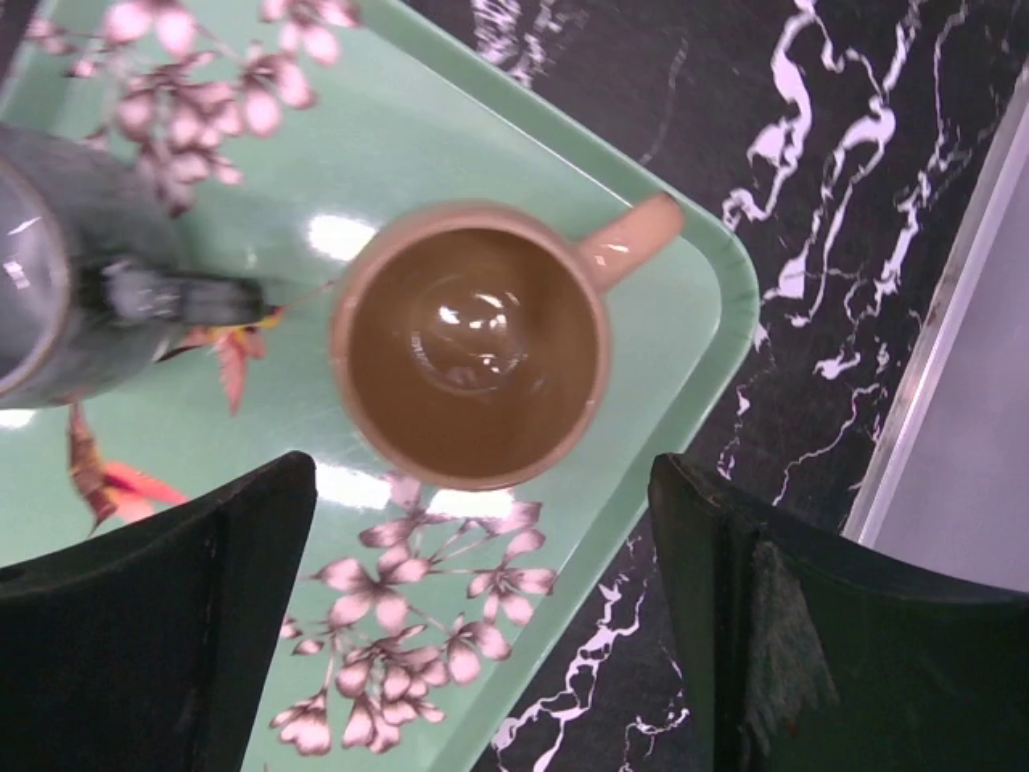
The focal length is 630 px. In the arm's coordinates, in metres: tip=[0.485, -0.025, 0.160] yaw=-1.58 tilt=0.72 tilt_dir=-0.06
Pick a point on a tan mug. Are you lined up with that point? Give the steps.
Tan mug: at (470, 341)
Spot straight below the gripper: (474, 385)
Error right in the picture ≈ -0.002 m
Error up in the picture ≈ 0.019 m
Picture right, in the arm's axes = (cos(yaw), sin(yaw)) = (cos(-1.58), sin(-1.58)) = (-0.009, -1.000)
Picture up, in the arm's axes = (-sin(yaw), cos(yaw)) = (1.000, -0.009)
Move = error right × picture right + error up × picture up = -0.002 × (-0.009, -1.000) + 0.019 × (1.000, -0.009) = (0.019, 0.002) m
New position = tip + move = (0.485, -0.025) + (0.019, 0.002) = (0.504, -0.023) m
Length of the move = √(0.019² + 0.002²) = 0.019 m
Lined up (within 0.02 m)? 0.019 < 0.02, so yes
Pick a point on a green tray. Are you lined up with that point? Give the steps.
Green tray: at (484, 145)
Spot straight below the gripper: (474, 385)
Error right in the picture ≈ 0.004 m
Error up in the picture ≈ 0.101 m
Picture right, in the arm's axes = (cos(yaw), sin(yaw)) = (cos(-1.58), sin(-1.58)) = (-0.009, -1.000)
Picture up, in the arm's axes = (-sin(yaw), cos(yaw)) = (1.000, -0.009)
Move = error right × picture right + error up × picture up = 0.004 × (-0.009, -1.000) + 0.101 × (1.000, -0.009) = (0.101, -0.005) m
New position = tip + move = (0.485, -0.025) + (0.101, -0.005) = (0.586, -0.030) m
Length of the move = √(0.101² + (-0.005)²) = 0.101 m
Lined up (within 0.02 m)? 0.101 ≥ 0.02, so no
